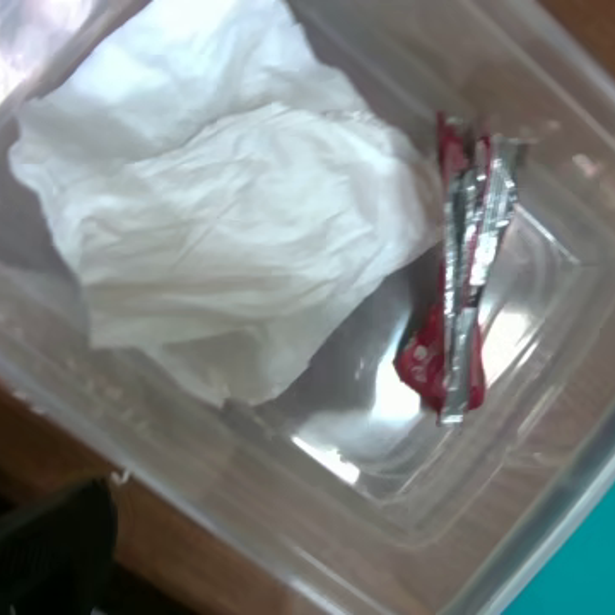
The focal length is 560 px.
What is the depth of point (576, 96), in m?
0.18
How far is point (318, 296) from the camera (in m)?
0.23
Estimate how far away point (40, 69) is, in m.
0.25
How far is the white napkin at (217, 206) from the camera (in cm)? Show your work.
Physical size ≈ 15.5 cm
Opposite edges: (85, 61), (332, 331)
Size in the image = √((332 - 85)² + (331 - 61)²) = 366 px
Depth = focal length × physical size / size in the image = 560 × 15.5 / 366 = 23.7 cm
